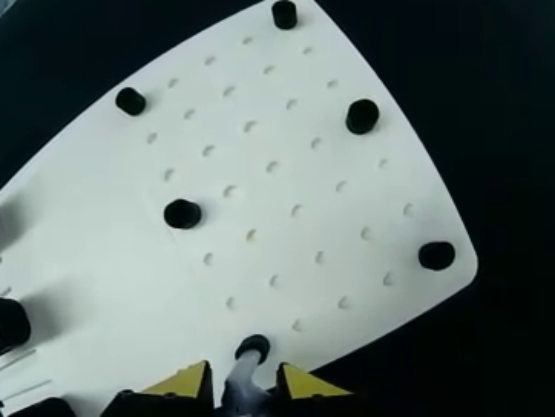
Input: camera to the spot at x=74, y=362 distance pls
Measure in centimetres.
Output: 12.9 cm
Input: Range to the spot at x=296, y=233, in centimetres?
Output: 12.6 cm
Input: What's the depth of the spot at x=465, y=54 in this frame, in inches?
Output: 5.3 in
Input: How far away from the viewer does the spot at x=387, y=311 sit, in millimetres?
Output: 120 mm
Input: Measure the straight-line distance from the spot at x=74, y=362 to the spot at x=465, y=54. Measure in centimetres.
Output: 25.8 cm
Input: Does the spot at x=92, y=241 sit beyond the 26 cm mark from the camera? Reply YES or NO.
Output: NO
